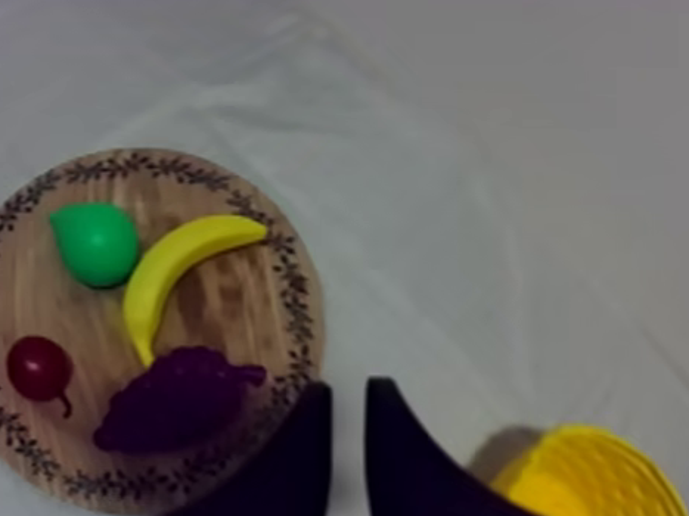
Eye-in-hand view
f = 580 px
Give me the depth of the pear located at column 96, row 241. Give it in m. Tell me briefly.
About 0.392m.
The point at column 87, row 412 from the pear located at column 96, row 241, distance in m? Tell me briefly.
I'd say 0.127m.
does the camera sit more than 0.3m from the point at column 278, row 21
Yes.
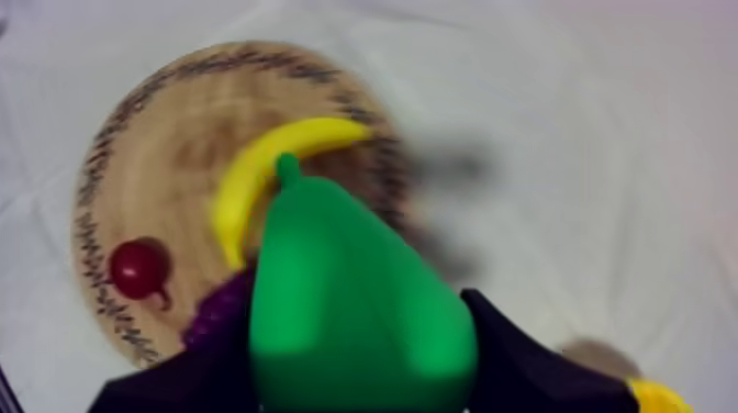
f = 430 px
Give me the depth of the point at column 217, row 41. Give it in m. Tell me briefly.
About 0.353m.
The point at column 304, row 45 from the point at column 197, row 212, distance in m? Tell me briefly.
I'd say 0.173m.
does the camera sit more than 0.7m from the point at column 181, row 155
No.
